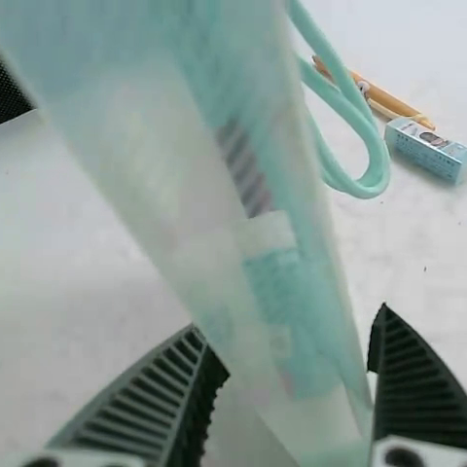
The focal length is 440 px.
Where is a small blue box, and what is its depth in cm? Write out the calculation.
Location: (445, 158)
Endpoints: (419, 164), (435, 134)
Span in the image = √((435 − 419)² + (164 − 134)²) = 34 px
Real span ≈ 1.8 cm
Depth = focal length × real span ÷ span in the image = 440 × 1.8 ÷ 34 = 23.3 cm
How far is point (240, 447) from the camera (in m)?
0.176
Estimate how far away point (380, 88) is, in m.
0.303
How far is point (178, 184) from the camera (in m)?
0.077
